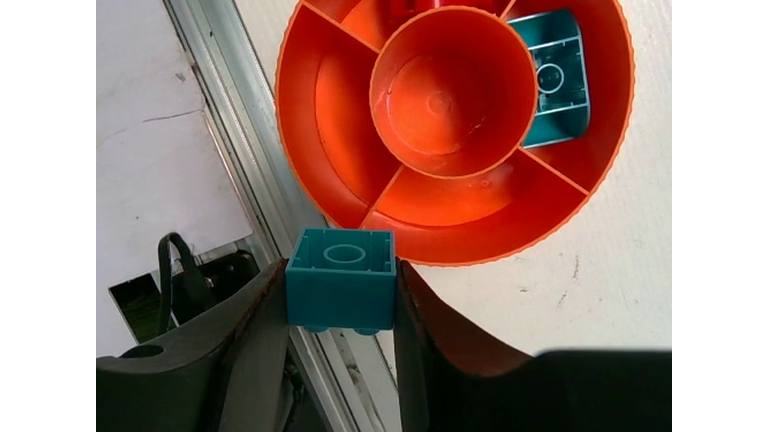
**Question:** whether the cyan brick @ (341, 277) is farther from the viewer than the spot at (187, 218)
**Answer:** No.

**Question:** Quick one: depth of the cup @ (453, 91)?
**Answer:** About 25.3 cm.

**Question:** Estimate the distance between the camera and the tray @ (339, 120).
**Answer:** About 25.1 cm.

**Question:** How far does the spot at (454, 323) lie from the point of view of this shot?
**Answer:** About 9.2 cm.

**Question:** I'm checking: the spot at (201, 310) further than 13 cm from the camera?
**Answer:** Yes.

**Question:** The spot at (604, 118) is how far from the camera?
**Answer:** About 20.3 cm.

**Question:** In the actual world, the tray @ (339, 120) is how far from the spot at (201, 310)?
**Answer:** About 17.3 cm.

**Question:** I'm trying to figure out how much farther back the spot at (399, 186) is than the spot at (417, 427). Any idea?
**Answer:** About 16.3 cm.

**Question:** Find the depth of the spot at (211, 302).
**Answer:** About 31.4 cm.

